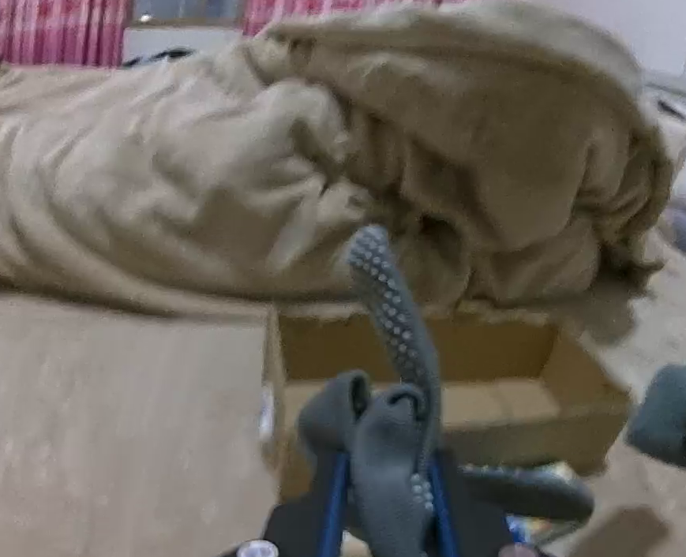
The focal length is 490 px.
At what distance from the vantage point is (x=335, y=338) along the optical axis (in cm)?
35.7

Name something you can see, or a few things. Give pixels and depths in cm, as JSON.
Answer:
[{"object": "open cardboard box", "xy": [499, 379], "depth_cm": 41.0}, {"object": "grey dotted glove", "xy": [392, 467], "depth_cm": 10.2}]

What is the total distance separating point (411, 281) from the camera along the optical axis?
0.51 meters

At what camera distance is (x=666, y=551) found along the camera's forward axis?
0.815 feet

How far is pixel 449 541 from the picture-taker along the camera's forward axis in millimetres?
76

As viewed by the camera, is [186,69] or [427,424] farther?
[186,69]

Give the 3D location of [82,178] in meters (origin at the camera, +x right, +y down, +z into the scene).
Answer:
(-0.254, -0.104, 0.420)

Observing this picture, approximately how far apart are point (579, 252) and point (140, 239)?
529 mm

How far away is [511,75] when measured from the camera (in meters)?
0.37

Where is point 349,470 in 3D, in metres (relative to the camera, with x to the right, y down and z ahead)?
(0.001, 0.044, 0.106)

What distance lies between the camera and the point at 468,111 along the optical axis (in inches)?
15.54

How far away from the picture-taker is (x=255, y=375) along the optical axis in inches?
14.95

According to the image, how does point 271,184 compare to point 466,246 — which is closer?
point 271,184

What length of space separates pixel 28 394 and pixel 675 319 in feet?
2.76

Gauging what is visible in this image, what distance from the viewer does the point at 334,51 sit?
47.6 centimetres

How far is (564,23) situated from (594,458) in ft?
1.20

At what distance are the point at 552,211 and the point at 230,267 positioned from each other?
0.33 metres

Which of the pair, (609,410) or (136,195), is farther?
(136,195)
